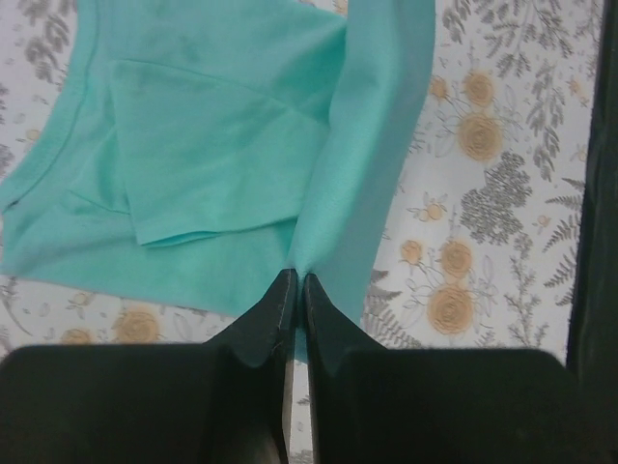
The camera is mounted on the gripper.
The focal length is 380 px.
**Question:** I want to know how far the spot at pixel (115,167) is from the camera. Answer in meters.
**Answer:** About 0.266 meters.

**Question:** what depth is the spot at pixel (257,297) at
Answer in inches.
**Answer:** Close to 10.8 inches.

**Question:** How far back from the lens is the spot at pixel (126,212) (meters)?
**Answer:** 0.266 meters or so.

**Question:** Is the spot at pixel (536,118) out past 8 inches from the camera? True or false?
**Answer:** True

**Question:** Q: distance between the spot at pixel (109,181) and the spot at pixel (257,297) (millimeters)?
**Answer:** The distance is about 133 millimeters.

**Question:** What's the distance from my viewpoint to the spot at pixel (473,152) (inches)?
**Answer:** 12.5 inches from the camera.

